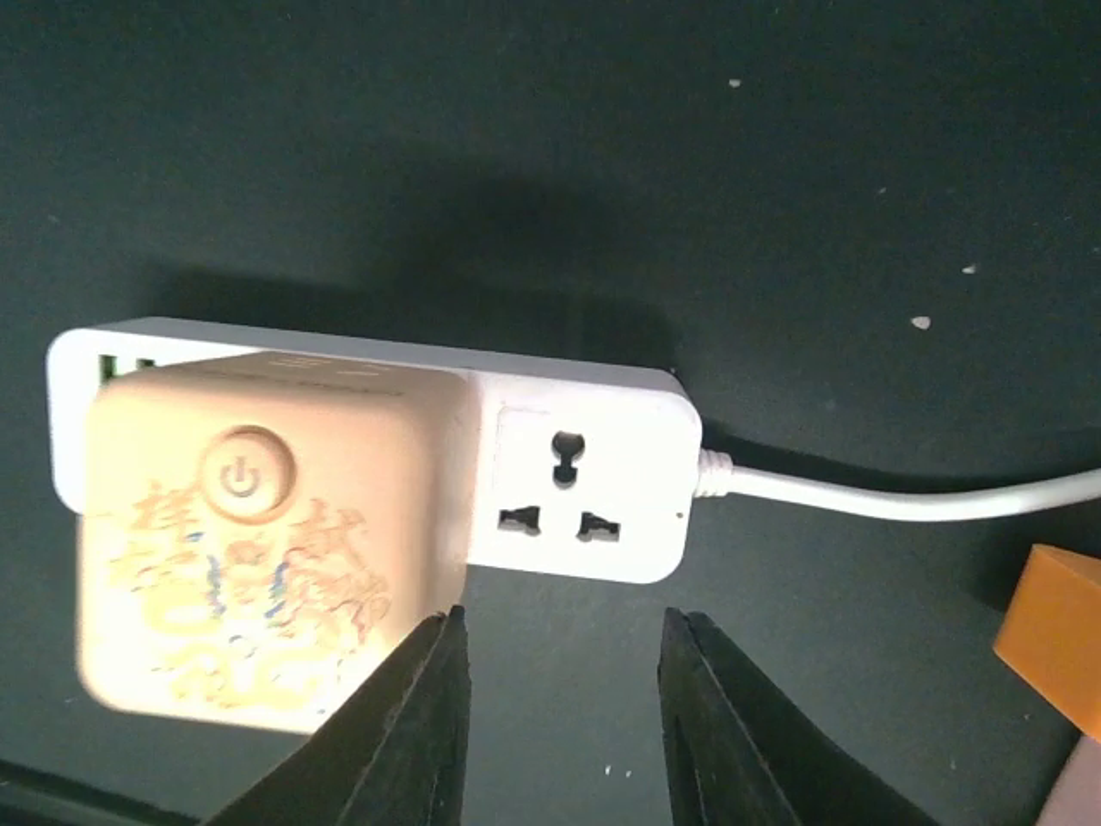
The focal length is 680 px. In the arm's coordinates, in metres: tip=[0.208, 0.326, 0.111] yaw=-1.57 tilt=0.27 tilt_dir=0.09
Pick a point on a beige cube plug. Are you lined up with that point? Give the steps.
Beige cube plug: at (277, 523)
Spot straight below the gripper: (568, 504)
Gap right in the picture ≈ -0.043 m
Gap up in the picture ≈ 0.016 m, ignoring height (the point only appears below the landing spot because of the viewpoint)
Picture right, in the arm's axes = (cos(yaw), sin(yaw)) = (cos(-1.57), sin(-1.57)) = (0.001, -1.000)
Picture up, in the arm's axes = (-sin(yaw), cos(yaw)) = (1.000, 0.001)
Move = gap right × picture right + gap up × picture up = -0.043 × (0.001, -1.000) + 0.016 × (1.000, 0.001) = (0.016, 0.043) m
Target = tip + move = (0.208, 0.326) + (0.016, 0.043) = (0.224, 0.369) m
Distance to move = √(0.016² + 0.043²) = 0.046 m
Lined up (within 0.02 m)? 0.046 ≥ 0.02, so no
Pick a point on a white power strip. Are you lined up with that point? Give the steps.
White power strip: at (616, 431)
Spot straight below the gripper: (568, 504)
Gap right in the picture ≈ 0.012 m
Gap up in the picture ≈ 0.018 m
Picture right, in the arm's axes = (cos(yaw), sin(yaw)) = (cos(-1.57), sin(-1.57)) = (0.001, -1.000)
Picture up, in the arm's axes = (-sin(yaw), cos(yaw)) = (1.000, 0.001)
Move = gap right × picture right + gap up × picture up = 0.012 × (0.001, -1.000) + 0.018 × (1.000, 0.001) = (0.018, -0.012) m
Target = tip + move = (0.208, 0.326) + (0.018, -0.012) = (0.226, 0.314) m
Distance to move = √(0.018² + (-0.012)²) = 0.022 m
Lined up (within 0.02 m)? 0.022 ≥ 0.02, so no
